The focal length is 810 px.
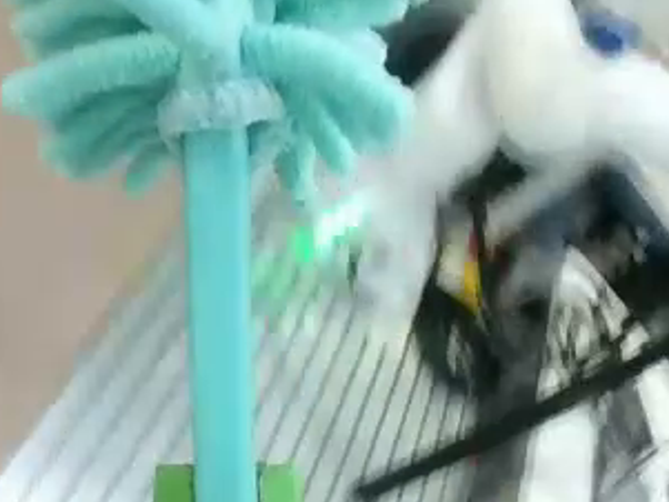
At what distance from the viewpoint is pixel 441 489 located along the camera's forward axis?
0.945m

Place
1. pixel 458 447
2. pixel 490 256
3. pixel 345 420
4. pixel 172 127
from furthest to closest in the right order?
1. pixel 490 256
2. pixel 345 420
3. pixel 458 447
4. pixel 172 127

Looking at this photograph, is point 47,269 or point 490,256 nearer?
point 47,269

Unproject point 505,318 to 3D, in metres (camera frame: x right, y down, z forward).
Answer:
(0.244, 0.093, 1.128)

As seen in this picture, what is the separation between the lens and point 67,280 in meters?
0.570

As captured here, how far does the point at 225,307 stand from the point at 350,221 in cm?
86.8

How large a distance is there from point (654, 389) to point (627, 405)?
0.114 meters

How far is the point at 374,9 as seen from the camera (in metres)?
0.139

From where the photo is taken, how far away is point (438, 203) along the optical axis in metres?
0.991

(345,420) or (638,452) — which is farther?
(638,452)

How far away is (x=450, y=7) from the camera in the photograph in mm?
2008

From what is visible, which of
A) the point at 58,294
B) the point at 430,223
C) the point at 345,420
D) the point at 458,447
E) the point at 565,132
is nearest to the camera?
the point at 58,294

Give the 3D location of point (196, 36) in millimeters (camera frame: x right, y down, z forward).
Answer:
(-20, -33, 118)

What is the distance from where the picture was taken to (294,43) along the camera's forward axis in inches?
4.92

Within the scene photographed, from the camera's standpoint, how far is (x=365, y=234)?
0.992 metres

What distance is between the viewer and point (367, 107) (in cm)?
13.7

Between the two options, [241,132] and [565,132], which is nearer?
[241,132]

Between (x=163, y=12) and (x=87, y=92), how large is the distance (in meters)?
0.019

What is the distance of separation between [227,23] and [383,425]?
870 millimetres

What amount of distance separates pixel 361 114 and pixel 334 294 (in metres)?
0.866

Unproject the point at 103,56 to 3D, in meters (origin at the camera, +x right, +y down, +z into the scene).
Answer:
(-0.035, -0.031, 0.120)

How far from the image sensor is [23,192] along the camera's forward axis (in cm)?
58.0
